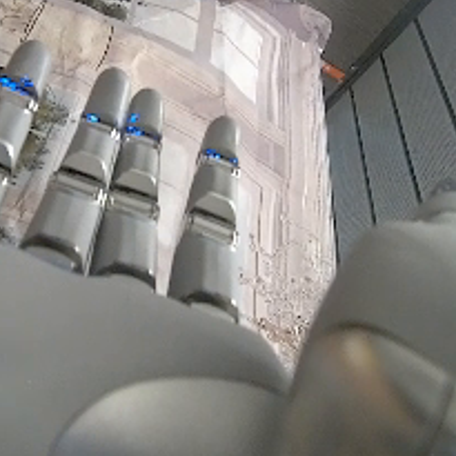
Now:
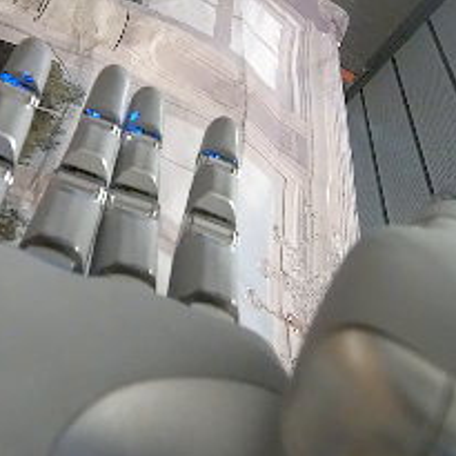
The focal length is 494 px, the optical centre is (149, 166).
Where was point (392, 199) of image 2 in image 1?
[381, 199]
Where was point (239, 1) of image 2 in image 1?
[220, 14]
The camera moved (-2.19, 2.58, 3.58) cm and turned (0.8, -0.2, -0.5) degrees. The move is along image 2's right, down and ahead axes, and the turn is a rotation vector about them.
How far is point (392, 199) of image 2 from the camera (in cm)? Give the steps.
Match in image 1: (381, 199)
Lens distortion: small
With the camera's turn undone = (381, 199) rotated by (-0.8, 0.2, 0.5) degrees = (383, 208)
Parallax in x = 383 - 392 = -9 px, too small to triangulate
Estimated depth ≈ 185.3 cm
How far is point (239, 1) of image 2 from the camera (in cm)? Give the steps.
Match in image 1: (220, 14)
Lens distortion: small, but non-square pixels can throw off triangulation
Estimated depth ≈ 86.8 cm
